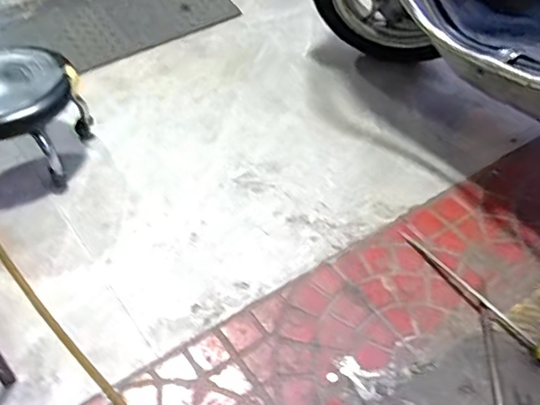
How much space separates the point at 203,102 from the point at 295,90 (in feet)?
0.769

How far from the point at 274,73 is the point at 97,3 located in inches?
25.47

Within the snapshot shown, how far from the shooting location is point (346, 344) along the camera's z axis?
89.5cm

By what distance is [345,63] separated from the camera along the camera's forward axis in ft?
4.995

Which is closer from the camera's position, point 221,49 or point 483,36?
point 483,36

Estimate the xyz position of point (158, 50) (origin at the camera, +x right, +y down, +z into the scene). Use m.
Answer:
(-0.331, -0.443, 1.573)

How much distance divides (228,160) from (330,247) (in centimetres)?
32.5

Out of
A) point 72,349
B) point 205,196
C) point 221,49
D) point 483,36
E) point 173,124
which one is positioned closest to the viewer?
point 72,349

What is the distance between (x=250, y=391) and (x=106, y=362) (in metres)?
0.238

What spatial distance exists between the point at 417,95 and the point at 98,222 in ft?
2.835

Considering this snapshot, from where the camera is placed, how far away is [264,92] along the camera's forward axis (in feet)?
4.561

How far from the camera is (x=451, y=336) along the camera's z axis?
0.921 m

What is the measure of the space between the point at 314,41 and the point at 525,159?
655 mm

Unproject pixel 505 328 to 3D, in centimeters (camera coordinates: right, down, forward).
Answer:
(38.0, 20.8, 91.4)

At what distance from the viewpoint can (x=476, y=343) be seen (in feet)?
2.969

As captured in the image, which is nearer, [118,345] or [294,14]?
[118,345]

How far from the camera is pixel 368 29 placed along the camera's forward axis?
143.0 cm

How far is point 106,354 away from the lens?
84.2 cm

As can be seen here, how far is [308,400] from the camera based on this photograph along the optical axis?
2.712 feet

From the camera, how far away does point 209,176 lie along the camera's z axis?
1165 millimetres

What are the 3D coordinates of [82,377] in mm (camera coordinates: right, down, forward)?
(-298, 278, 806)

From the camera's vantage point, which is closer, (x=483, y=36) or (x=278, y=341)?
(x=278, y=341)

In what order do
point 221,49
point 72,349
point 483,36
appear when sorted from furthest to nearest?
point 221,49 → point 483,36 → point 72,349
